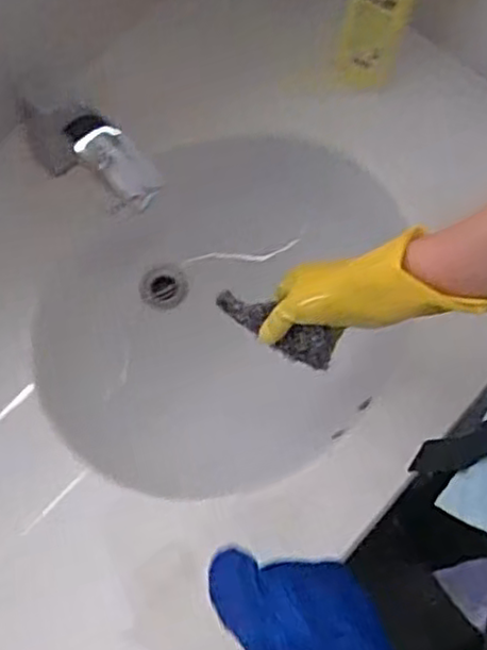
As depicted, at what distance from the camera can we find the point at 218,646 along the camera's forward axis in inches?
27.42

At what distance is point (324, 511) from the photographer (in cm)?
74.2

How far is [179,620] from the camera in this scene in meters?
0.698

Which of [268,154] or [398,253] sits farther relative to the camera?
[268,154]

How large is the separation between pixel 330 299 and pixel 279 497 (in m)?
0.212

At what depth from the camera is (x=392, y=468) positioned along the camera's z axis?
0.752 metres

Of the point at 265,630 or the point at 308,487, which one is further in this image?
the point at 308,487

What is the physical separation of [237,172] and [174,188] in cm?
8.1

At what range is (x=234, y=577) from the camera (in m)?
0.564

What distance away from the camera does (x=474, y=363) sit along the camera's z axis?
0.770 metres

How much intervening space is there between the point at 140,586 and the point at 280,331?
0.911ft

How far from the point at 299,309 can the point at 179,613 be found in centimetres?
30.8

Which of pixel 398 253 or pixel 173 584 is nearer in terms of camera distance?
pixel 398 253

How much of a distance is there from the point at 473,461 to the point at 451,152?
503mm

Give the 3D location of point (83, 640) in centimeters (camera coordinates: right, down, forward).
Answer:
(-14.8, 29.3, 68.1)

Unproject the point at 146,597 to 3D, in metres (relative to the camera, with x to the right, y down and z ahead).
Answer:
(-0.092, 0.258, 0.701)

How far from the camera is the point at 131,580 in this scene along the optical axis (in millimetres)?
710

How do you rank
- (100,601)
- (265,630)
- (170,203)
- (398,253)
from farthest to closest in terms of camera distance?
(170,203), (100,601), (398,253), (265,630)

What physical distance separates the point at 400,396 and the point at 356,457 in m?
0.079

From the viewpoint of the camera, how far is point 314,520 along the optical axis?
2.424 ft

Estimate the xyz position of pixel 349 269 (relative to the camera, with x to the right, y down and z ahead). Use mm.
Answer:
(93, -49, 663)

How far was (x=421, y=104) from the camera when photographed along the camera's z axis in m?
0.922

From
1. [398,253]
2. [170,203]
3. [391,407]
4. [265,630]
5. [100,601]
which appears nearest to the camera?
[265,630]
